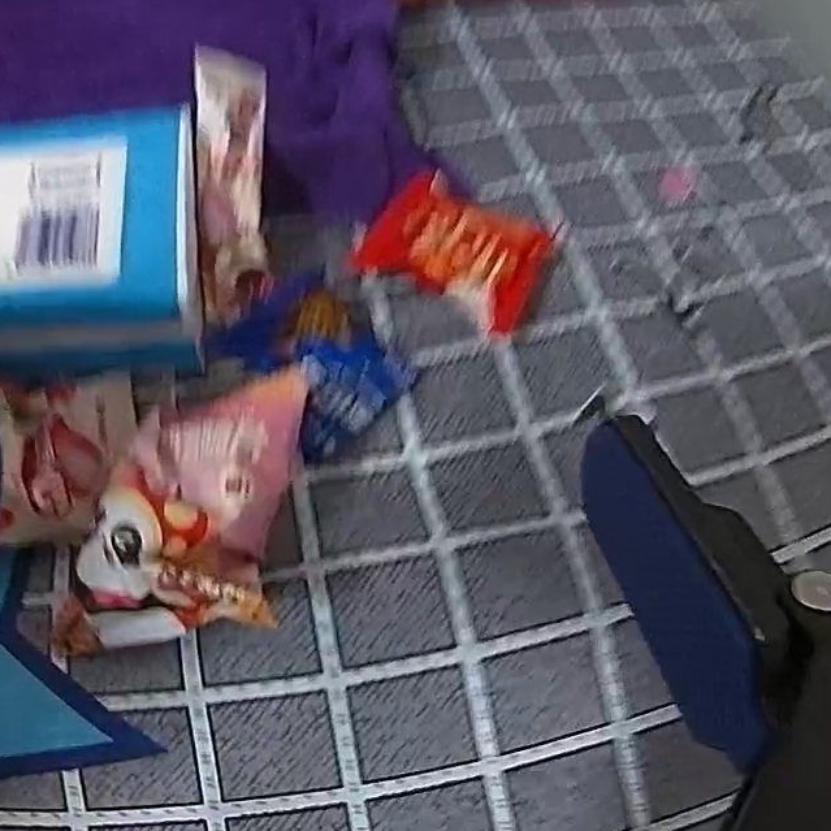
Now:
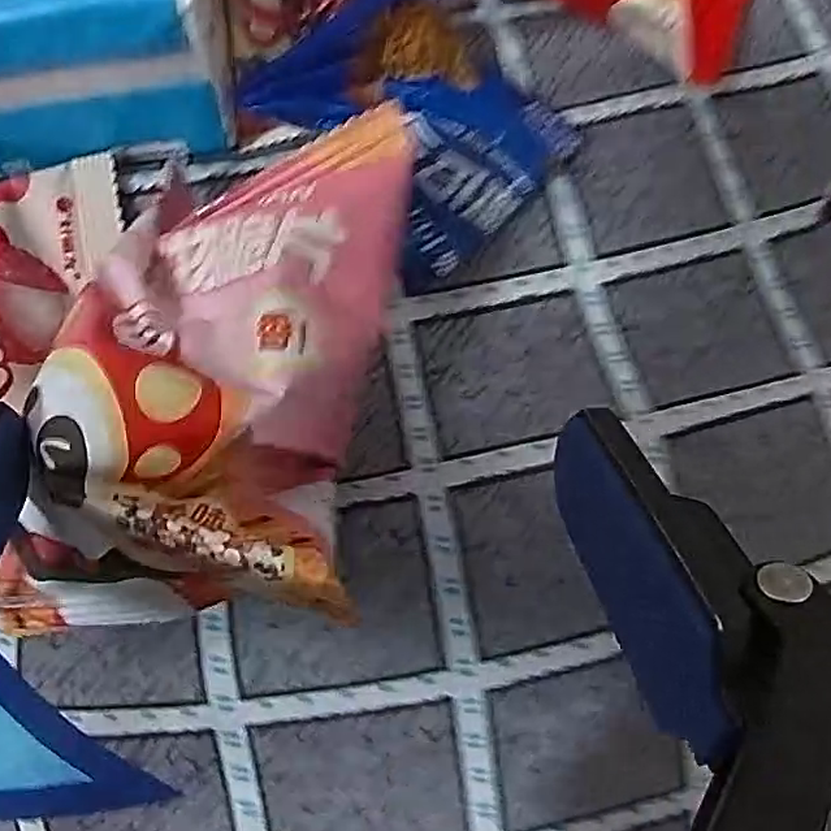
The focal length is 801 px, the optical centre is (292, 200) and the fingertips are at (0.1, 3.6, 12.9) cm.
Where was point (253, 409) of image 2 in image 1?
[222, 524]
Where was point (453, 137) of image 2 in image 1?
[335, 371]
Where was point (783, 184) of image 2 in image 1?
[556, 397]
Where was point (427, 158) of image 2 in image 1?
[318, 386]
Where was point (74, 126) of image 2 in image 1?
[109, 357]
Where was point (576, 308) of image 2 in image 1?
[409, 476]
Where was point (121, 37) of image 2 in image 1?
[144, 314]
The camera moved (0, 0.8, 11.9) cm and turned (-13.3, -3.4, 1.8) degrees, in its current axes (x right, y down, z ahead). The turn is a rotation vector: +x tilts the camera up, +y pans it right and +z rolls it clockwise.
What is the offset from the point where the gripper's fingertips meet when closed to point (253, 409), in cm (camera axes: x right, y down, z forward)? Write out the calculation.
In image 1: (222, 524)
Lens distortion: too large to triangulate
Estimated depth: about 10.8 cm
Right of the camera = (x - centre x) * depth / focal length = (253 - 292) * 10.8 / 801 = -0.5 cm
Down from the camera = (y - centre y) * depth / focal length = (409 - 200) * 10.8 / 801 = 2.8 cm
Offset = (right, down, depth) - fingertips = (-0.5, 2.8, 10.8) - (0.1, 3.6, 12.9) = (-0.6, -0.8, -2.1) cm
Between the fingers? maybe
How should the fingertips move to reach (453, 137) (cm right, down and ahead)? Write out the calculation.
In image 1: (335, 371)
Lens distortion: small
Corrected for the turn = (335, 371) rotated by (13.3, 3.4, -1.8) degrees = (384, 181)
Disparity in x = 384 - 453 = -69 px
Pixels from centre = 384 - 292 = 92 px
Depth = (focal length * move right - pixels from centre * move ahead) / disparity = (801 * 0 - 92 * 11.9) / (-69) = (0 - 1094.8) / (-69) = -1094.8 / (-69) = 15.9 cm
Right of the camera = (x - centre x) * depth / focal length = (453 - 292) * 15.9 / 801 = 3.2 cm
Down from the camera = (y - centre y) * depth / focal length = (137 - 200) * 15.9 / 801 = -1.3 cm
Offset = (right, down, depth) - fingertips = (3.2, -1.3, 15.9) - (0.1, 3.6, 12.9) = (3.1, -4.9, 3.0) cm
Between the fingers? no
